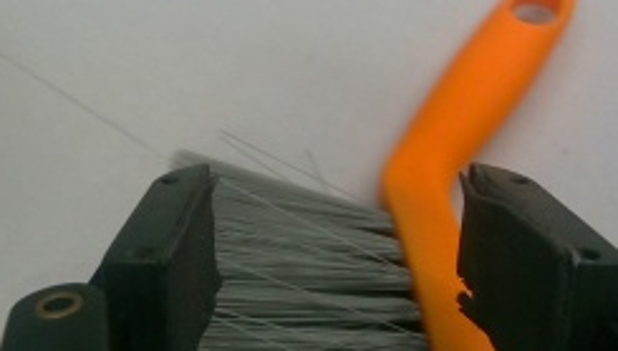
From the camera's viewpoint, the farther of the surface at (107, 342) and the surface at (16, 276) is the surface at (16, 276).
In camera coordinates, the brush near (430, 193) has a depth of 15 centimeters.
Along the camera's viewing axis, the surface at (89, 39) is 20 centimeters out.
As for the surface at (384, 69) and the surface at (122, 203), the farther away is the surface at (384, 69).
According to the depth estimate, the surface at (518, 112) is 18 centimeters from the camera.
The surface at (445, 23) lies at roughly 20 centimeters from the camera.
